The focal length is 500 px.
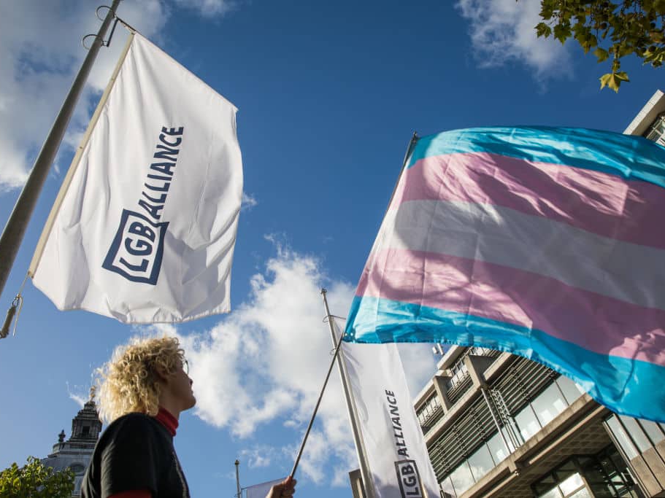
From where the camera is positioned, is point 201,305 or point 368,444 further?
point 368,444

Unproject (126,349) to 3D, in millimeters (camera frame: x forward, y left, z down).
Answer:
(2790, 1166, 571)

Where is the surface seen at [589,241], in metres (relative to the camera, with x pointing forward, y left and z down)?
(5.06, -2.56, -0.07)

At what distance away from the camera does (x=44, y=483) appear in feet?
64.7

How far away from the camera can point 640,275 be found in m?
4.68

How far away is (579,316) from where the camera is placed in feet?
15.0

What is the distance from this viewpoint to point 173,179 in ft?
20.0

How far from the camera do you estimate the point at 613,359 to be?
4177 millimetres

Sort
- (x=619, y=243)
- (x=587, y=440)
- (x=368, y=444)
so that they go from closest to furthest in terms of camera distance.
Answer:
1. (x=619, y=243)
2. (x=368, y=444)
3. (x=587, y=440)

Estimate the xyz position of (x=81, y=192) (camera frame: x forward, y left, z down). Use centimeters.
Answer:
(536, 274, -62)

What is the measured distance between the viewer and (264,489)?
18.6 m

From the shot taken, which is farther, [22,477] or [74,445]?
[74,445]

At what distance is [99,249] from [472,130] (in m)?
4.91

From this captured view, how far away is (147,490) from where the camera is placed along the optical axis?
1850 mm

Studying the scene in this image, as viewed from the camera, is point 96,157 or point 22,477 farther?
point 22,477

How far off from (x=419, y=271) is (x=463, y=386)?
79.8ft

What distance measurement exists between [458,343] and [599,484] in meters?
17.3

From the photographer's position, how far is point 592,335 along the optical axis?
442 cm

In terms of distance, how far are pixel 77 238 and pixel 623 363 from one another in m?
5.18

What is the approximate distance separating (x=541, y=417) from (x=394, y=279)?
58.8 ft

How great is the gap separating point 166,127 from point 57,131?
1.85 metres

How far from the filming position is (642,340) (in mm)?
4245

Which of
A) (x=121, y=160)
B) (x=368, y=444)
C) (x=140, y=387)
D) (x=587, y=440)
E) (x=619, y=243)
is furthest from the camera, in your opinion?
(x=587, y=440)
